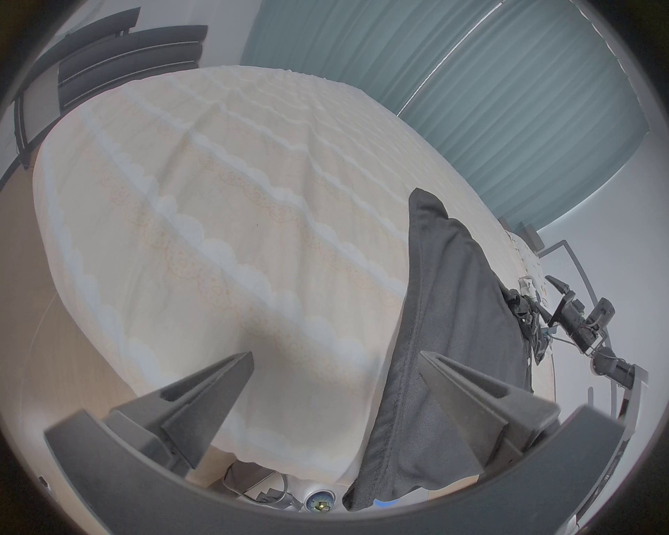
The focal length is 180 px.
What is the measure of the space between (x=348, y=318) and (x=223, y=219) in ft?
0.373

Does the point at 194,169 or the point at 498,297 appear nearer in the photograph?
the point at 194,169

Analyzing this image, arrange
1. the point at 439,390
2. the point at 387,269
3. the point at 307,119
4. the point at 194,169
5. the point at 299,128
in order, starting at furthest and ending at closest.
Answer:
1. the point at 307,119
2. the point at 299,128
3. the point at 387,269
4. the point at 194,169
5. the point at 439,390

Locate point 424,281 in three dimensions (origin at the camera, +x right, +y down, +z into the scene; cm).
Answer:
(9.4, 1.4, 17.6)

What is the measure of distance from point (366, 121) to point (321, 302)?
0.527 metres

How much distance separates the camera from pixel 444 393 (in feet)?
0.201

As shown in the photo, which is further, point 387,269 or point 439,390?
point 387,269

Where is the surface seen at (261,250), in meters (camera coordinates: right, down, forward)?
(-0.049, -0.011, 0.117)

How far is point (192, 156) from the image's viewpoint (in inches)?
4.66

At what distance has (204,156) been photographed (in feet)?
0.407

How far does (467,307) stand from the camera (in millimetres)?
209

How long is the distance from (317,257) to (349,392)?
0.325 feet

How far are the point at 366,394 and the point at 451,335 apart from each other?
121 millimetres

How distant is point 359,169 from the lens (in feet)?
0.788

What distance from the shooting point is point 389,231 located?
205 millimetres

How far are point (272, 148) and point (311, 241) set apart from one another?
4.84 inches

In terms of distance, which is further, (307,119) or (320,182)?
(307,119)

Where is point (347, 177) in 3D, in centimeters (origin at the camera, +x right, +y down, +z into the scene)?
(1.7, -11.4, 21.5)

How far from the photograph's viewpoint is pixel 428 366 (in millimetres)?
76

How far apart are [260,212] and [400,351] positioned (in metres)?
0.153

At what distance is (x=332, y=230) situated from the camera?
0.526 ft

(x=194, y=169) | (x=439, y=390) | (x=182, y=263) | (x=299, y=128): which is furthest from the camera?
(x=299, y=128)

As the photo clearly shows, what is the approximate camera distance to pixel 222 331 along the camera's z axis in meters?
0.086
